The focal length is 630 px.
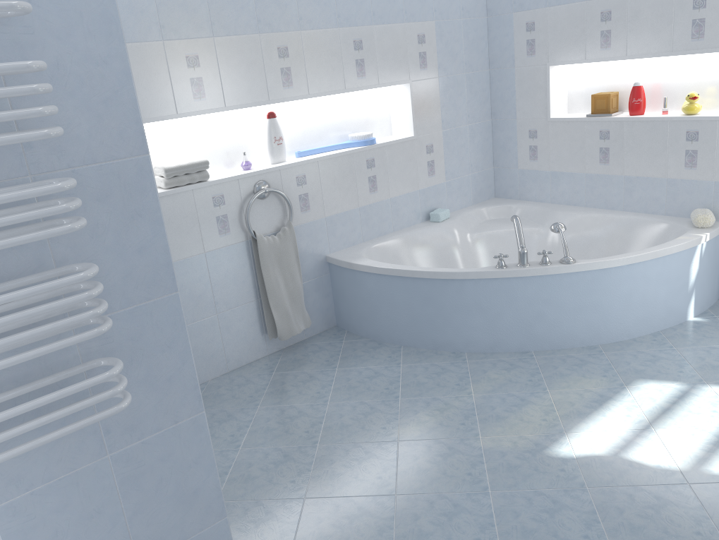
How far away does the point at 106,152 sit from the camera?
1355 millimetres

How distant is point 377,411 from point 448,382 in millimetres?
395

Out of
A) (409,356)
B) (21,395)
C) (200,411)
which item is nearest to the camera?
(21,395)

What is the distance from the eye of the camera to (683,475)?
7.13ft

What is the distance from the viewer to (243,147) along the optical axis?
3367mm

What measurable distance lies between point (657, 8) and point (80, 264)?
326 centimetres

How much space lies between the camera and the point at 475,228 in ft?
13.5

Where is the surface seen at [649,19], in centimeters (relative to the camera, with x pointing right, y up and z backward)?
(156, 135, -337)

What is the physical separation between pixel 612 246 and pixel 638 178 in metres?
0.42

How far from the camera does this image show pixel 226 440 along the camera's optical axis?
8.88 ft

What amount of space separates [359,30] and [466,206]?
144 centimetres

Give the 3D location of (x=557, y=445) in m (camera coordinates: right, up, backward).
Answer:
(0.76, -0.68, -2.41)

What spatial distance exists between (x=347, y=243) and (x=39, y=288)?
2.58m

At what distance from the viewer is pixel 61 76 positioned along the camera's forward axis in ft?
4.17

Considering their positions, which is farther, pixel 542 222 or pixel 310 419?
pixel 542 222

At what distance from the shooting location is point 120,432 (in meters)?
1.49

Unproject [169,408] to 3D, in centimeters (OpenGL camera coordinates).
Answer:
(-47, -34, -156)

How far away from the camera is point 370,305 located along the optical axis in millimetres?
3443

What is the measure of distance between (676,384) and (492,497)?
1.11 m

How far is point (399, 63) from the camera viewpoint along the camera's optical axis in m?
3.72

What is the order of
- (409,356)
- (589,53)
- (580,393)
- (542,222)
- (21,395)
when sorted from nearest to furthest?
1. (21,395)
2. (580,393)
3. (409,356)
4. (589,53)
5. (542,222)

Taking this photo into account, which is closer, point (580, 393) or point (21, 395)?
point (21, 395)

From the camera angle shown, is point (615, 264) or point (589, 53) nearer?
point (615, 264)
